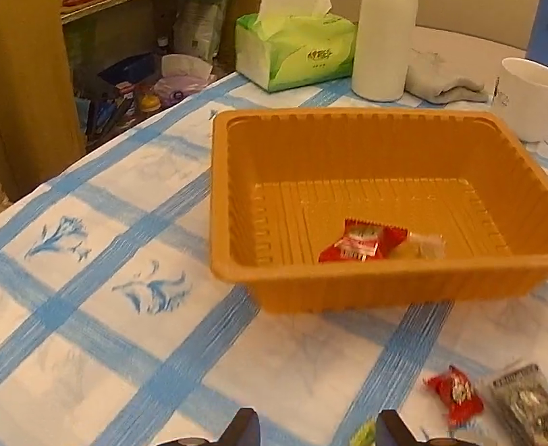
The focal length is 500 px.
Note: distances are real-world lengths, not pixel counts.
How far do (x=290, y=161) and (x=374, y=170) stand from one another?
8.1 centimetres

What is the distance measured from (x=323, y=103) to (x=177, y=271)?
32.4 centimetres

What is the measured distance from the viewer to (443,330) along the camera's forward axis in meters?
0.338

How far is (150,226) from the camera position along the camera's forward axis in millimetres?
427

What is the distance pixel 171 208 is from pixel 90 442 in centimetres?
22.5

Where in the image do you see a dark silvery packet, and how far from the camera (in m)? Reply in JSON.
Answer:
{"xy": [532, 414], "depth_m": 0.261}

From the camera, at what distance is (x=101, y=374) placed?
311 mm

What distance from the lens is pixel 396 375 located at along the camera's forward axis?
1.017ft

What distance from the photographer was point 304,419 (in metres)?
0.287

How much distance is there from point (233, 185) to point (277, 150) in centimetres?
8.9

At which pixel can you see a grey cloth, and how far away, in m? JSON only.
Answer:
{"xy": [445, 75], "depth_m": 0.632}

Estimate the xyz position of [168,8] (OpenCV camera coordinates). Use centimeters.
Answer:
(-32.3, -65.0, 140.1)

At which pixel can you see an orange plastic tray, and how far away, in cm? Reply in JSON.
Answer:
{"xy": [401, 290], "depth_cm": 33.5}

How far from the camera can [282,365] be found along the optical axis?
318mm

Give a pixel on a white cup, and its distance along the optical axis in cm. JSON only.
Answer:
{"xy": [532, 97], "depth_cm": 51.7}

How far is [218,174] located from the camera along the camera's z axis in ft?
1.214

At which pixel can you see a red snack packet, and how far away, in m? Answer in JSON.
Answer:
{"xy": [361, 242], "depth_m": 0.360}

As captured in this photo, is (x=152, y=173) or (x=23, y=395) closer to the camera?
(x=23, y=395)

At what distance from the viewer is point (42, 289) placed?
370 mm

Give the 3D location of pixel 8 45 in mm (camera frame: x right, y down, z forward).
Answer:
(-577, -401, 941)

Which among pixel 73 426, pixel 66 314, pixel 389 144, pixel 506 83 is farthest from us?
pixel 506 83

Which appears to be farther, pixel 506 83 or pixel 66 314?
pixel 506 83

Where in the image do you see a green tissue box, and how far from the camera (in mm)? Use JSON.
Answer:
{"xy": [295, 50], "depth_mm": 606}
